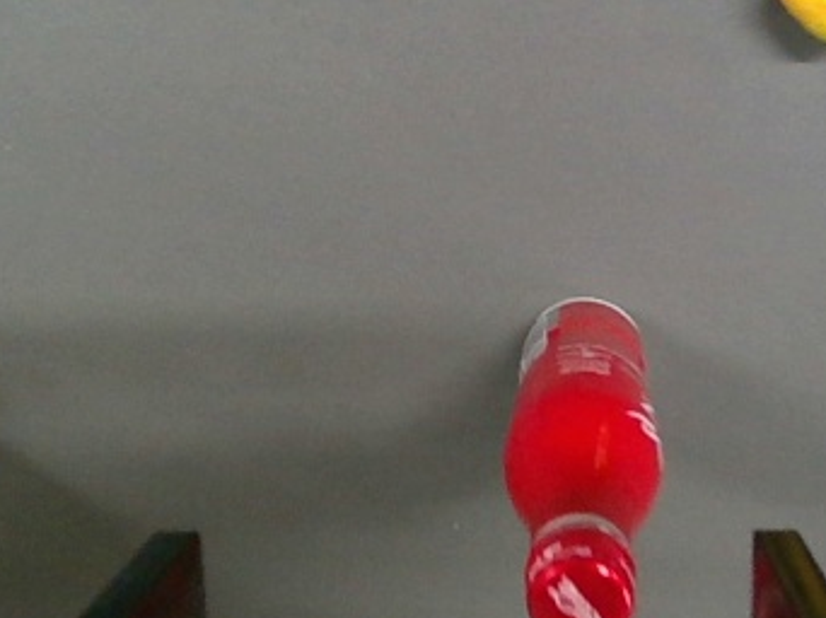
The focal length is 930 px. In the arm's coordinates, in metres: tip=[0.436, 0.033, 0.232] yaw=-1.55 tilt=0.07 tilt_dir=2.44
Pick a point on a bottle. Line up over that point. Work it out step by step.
Bottle: pixel (580, 457)
Going straight down, the gripper lands at: (529, 255)
Gap right in the image: about 0.020 m
Gap up in the image: about -0.028 m
Image right, in the arm's axes = (cos(yaw), sin(yaw)) = (cos(-1.55), sin(-1.55)) = (0.021, -1.000)
Image up, in the arm's axes = (-sin(yaw), cos(yaw)) = (1.000, 0.021)
Move = gap right * image right + gap up * image up = 0.020 * (0.021, -1.000) + (-0.028) * (1.000, 0.021) = (-0.028, -0.021) m
New position = tip + move = (0.436, 0.033) + (-0.028, -0.021) = (0.408, 0.012) m
Length of the move = sqrt((-0.028)^2 + (-0.021)^2) = 0.035 m
Lined up already (within 0.02 m)? 0.035 >= 0.02, so no
